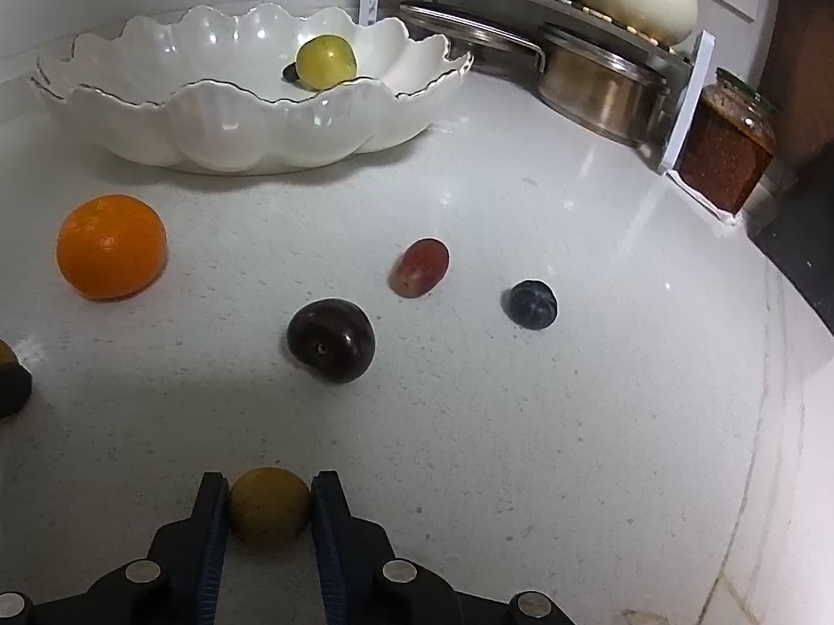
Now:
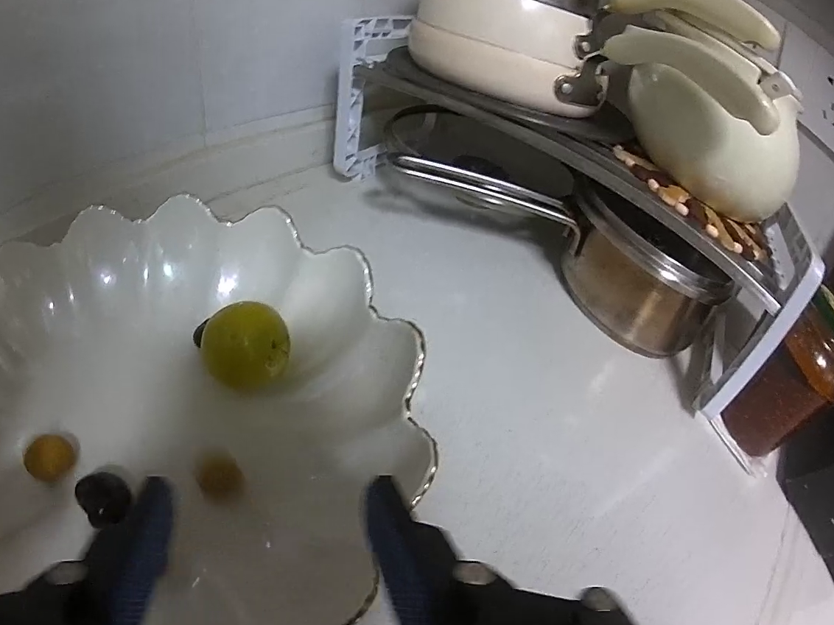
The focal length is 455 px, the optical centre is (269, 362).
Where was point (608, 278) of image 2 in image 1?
[571, 80]
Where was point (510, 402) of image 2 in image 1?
[514, 129]
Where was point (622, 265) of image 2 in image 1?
[583, 65]
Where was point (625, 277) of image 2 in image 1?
[586, 74]
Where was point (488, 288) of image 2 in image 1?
[485, 91]
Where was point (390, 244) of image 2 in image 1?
hidden
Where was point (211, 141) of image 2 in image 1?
[267, 5]
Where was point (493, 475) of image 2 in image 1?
[514, 151]
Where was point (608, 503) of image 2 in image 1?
[605, 184]
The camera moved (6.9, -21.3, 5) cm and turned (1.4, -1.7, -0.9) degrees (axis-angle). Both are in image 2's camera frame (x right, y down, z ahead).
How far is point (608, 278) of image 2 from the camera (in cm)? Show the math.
Same point in image 1: (571, 80)
Lens distortion: too large to triangulate
Depth by eye ≈ 26.6 cm
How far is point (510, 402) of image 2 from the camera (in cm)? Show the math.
Same point in image 1: (514, 129)
Lens distortion: too large to triangulate
Depth by eye ≈ 25.7 cm
